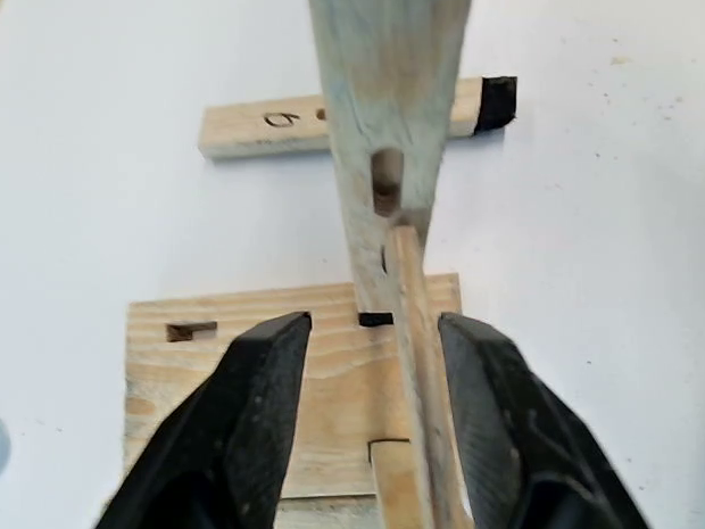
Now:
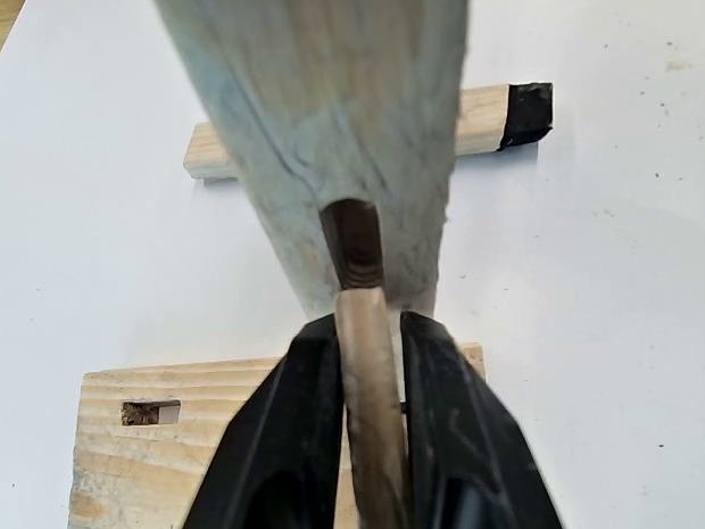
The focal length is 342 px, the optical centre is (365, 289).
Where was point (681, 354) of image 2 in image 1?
[608, 295]
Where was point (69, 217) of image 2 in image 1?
[88, 192]
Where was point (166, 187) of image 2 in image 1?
[180, 163]
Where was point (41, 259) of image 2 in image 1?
[64, 231]
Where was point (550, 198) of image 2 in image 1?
[514, 174]
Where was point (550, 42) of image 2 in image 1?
[518, 37]
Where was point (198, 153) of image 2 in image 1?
[212, 135]
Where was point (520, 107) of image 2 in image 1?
[490, 98]
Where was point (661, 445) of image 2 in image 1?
[589, 362]
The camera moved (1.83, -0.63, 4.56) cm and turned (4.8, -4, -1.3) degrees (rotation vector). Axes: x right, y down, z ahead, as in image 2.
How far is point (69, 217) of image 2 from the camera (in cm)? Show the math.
Same point in image 1: (88, 192)
Lens distortion: small
Without the rotation = (88, 192) rotated by (-4.8, 4, 1.3) degrees = (132, 221)
Shift in x = 132 - 69 = 63 px
Pixels from centre = 132 - 365 = -233 px
Depth = (focal length * move right - pixels from centre * move ahead) / shift = (342 * 1.83 - (-233) * 4.56) / 63 = (625.86 - (-1062.48)) / 63 = 1688.34 / 63 = 26.8 cm
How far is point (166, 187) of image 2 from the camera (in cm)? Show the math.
Same point in image 1: (180, 163)
Lens distortion: small
Without the rotation = (180, 163) rotated by (-4.8, 4, 1.3) degrees = (217, 195)
Shift in x = 217 - 166 = 51 px
Pixels from centre = 217 - 365 = -148 px
Depth = (focal length * move right - pixels from centre * move ahead) / shift = (342 * 1.83 - (-148) * 4.56) / 51 = (625.86 - (-674.88)) / 51 = 1300.74 / 51 = 25.5 cm
